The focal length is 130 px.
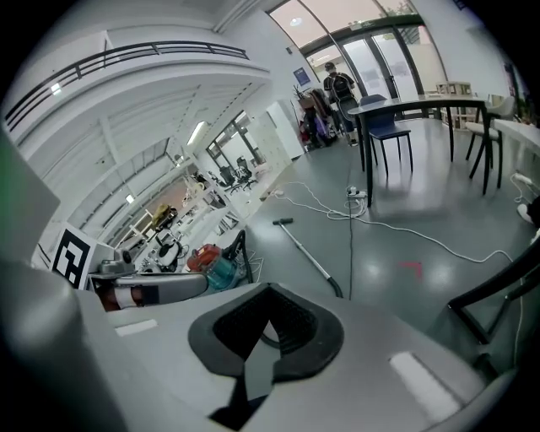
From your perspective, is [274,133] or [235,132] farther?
[235,132]

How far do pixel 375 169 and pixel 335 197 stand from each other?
0.679 m

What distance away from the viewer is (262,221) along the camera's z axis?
1.686 m

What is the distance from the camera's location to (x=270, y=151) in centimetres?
386.5

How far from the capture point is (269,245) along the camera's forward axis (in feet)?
4.128

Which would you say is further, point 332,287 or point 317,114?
point 317,114

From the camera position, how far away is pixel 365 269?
631 mm

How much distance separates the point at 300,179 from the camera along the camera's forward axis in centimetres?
208.2

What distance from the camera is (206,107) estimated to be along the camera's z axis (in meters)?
2.631

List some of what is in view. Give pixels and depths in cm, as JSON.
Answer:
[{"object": "nozzle", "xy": [282, 222], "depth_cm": 140.4}]

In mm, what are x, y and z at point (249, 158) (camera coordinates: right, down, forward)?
(-890, -2636, 5134)

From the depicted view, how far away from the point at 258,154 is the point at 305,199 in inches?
164.70

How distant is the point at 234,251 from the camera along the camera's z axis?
1076mm

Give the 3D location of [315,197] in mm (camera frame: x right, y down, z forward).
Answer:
(546, -269, 1460)

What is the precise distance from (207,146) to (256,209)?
510.9cm

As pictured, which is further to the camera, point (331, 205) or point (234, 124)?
point (234, 124)

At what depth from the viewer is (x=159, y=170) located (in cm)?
400.0

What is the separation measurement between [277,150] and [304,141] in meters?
0.885
